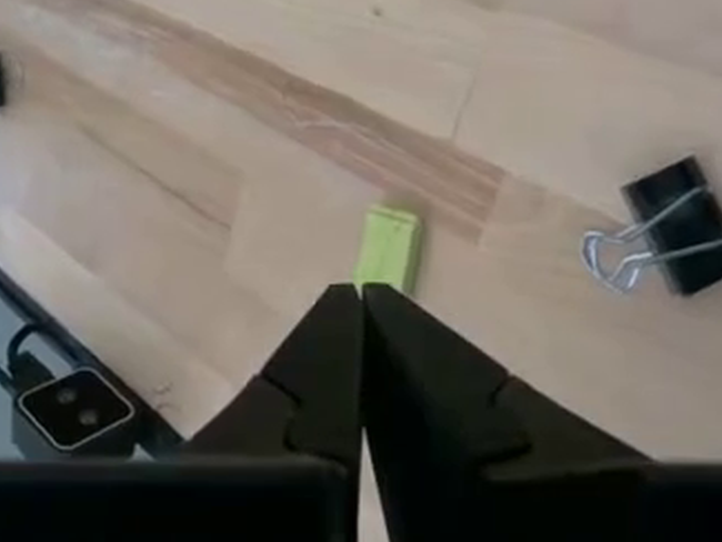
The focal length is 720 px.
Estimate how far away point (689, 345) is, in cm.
19.5
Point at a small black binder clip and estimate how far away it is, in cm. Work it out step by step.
Position in the image: (694, 252)
Edges: (591, 272), (721, 210)
Size in the image = √((721 − 591)² + (272 − 210)²) = 144 px
Physical size ≈ 3.9 cm
Distance from the camera = focal length × physical size ÷ size in the image = 720 × 3.9 ÷ 144 = 19.5 cm
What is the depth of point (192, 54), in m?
0.304
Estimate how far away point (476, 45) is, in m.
0.223
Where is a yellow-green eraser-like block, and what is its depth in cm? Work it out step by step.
Position in the image: (394, 227)
Edges: (362, 245), (416, 256)
Size in the image = √((416 − 362)² + (256 − 245)²) = 55 px
Physical size ≈ 2.0 cm
Distance from the camera = focal length × physical size ÷ size in the image = 720 × 2.0 ÷ 55 = 26.2 cm
